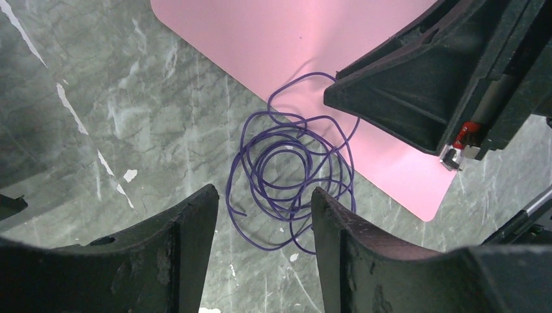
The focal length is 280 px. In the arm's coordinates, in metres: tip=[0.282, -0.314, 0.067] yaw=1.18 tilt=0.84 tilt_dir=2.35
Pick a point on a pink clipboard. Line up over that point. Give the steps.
Pink clipboard: pixel (271, 40)
Spot straight below the gripper: (233, 172)
Gap right in the image ≈ 0.026 m
Gap up in the image ≈ 0.093 m
Image right, in the arm's axes = (cos(yaw), sin(yaw)) = (cos(1.18), sin(1.18)) = (0.381, 0.925)
Image up, in the arm's axes = (-sin(yaw), cos(yaw)) = (-0.925, 0.381)
Move = gap right × image right + gap up × image up = 0.026 × (0.381, 0.925) + 0.093 × (-0.925, 0.381) = (-0.076, 0.059) m
New position = tip + move = (0.282, -0.314) + (-0.076, 0.059) = (0.206, -0.255) m
Distance to move = √((-0.076)² + 0.059²) = 0.096 m
Lined up already (within 0.02 m)? 0.096 ≥ 0.02, so no
